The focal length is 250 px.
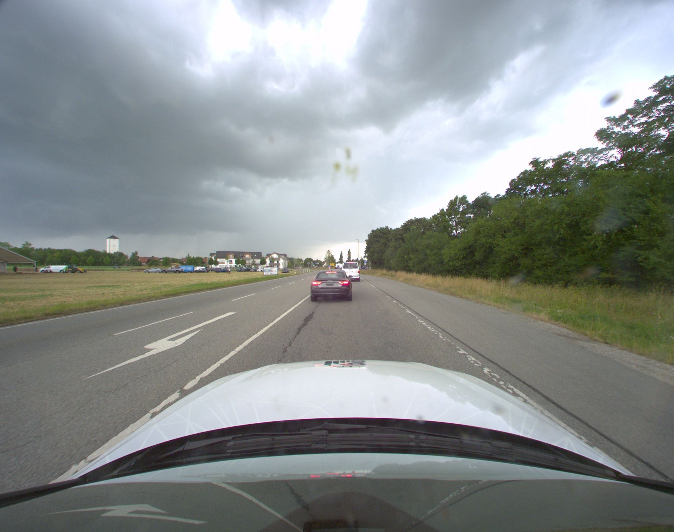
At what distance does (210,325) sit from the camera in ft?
22.6

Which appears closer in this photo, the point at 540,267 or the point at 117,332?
the point at 117,332

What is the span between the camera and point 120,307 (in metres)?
10.5

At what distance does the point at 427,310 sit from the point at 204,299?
10790 millimetres

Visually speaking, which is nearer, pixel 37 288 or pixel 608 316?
pixel 608 316

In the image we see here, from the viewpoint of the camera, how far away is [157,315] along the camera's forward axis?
8.47 meters

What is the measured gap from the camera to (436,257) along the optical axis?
27954mm

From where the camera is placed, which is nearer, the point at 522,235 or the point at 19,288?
the point at 522,235

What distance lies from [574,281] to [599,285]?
8.40ft

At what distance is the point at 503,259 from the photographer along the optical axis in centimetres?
1900

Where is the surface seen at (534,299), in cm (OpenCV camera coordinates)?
(866, 155, 1132)

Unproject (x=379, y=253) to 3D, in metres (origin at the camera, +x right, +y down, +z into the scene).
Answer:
(8.95, -2.65, 59.71)

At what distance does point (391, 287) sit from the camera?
1848 cm

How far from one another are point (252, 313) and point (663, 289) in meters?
15.3

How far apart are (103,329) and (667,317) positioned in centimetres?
1526

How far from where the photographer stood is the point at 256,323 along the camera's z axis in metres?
6.90

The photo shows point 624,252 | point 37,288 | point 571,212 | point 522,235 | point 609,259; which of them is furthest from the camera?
point 37,288

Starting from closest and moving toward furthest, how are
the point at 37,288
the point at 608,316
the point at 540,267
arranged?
the point at 608,316 < the point at 540,267 < the point at 37,288

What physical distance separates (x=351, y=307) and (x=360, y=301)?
158 cm

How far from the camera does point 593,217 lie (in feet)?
38.9

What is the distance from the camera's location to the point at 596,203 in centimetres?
1179

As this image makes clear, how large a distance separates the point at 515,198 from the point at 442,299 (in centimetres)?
1337

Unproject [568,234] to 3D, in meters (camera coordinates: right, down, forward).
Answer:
(13.52, -1.78, 15.05)
